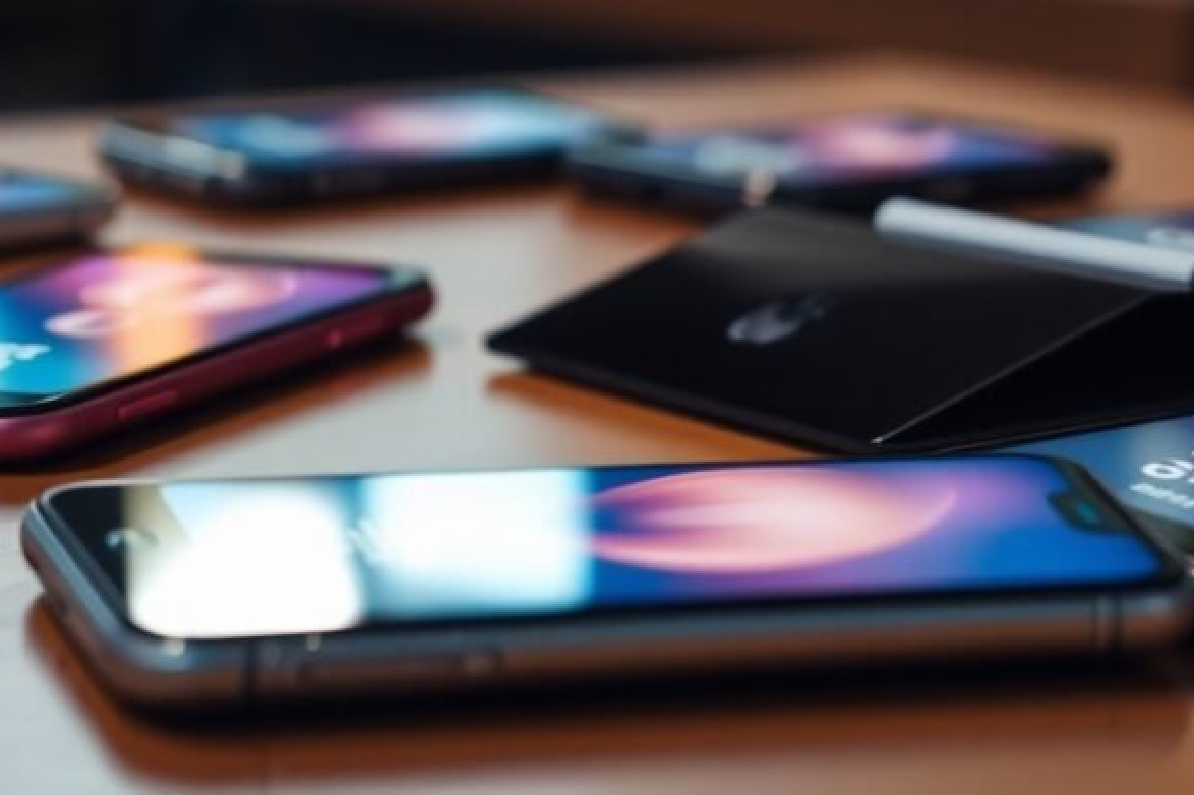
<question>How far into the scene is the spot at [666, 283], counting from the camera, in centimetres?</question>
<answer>68.2</answer>
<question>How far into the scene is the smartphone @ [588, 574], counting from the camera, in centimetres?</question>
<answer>50.2</answer>
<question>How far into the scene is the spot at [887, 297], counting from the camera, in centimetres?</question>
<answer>64.7</answer>
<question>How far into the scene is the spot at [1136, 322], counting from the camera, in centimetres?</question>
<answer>61.7</answer>
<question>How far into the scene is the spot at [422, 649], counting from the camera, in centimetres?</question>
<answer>48.3</answer>
